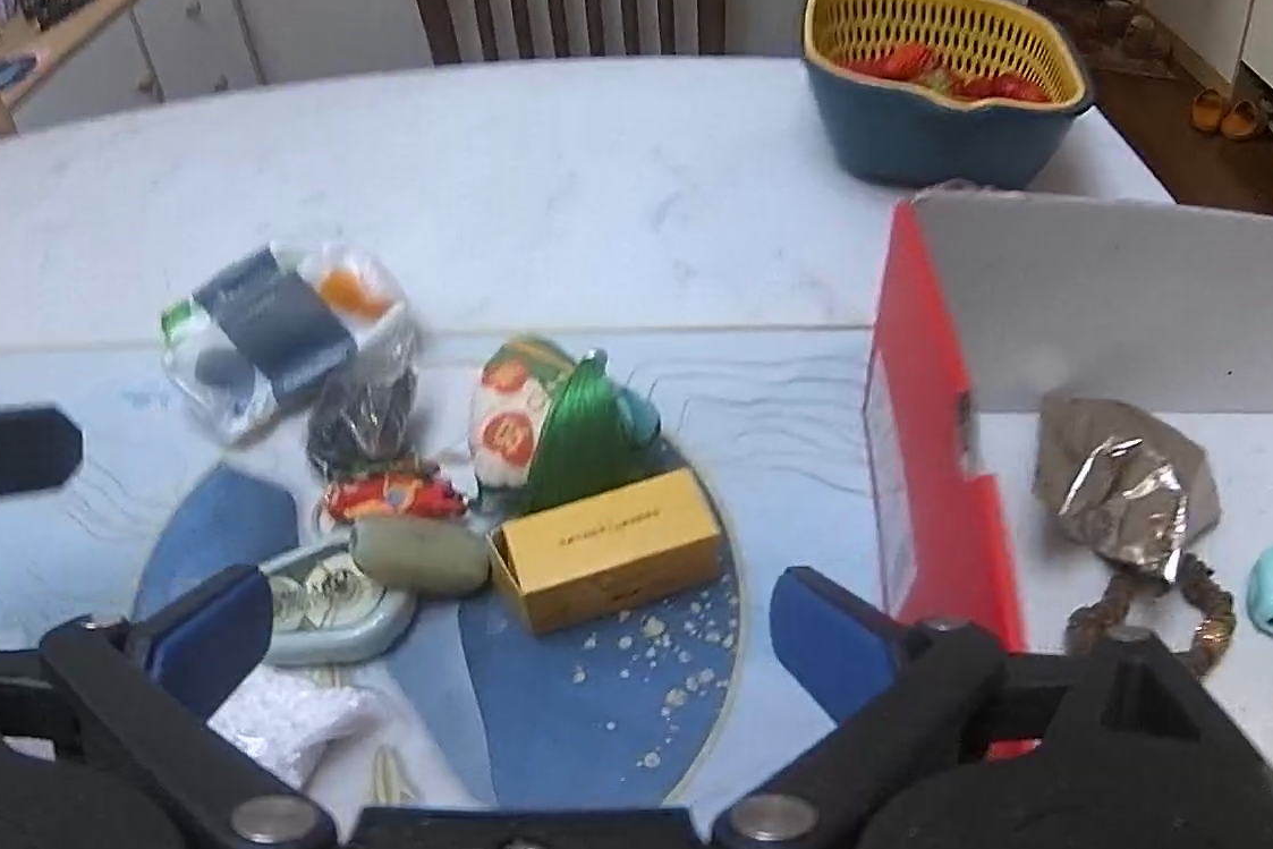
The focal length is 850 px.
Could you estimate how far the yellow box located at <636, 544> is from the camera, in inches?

approx. 11in

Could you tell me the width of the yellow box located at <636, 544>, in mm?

approx. 42mm

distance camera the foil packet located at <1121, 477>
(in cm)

approx. 25cm

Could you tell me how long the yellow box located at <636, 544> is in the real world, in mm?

approx. 77mm

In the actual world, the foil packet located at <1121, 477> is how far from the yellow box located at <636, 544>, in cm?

approx. 18cm

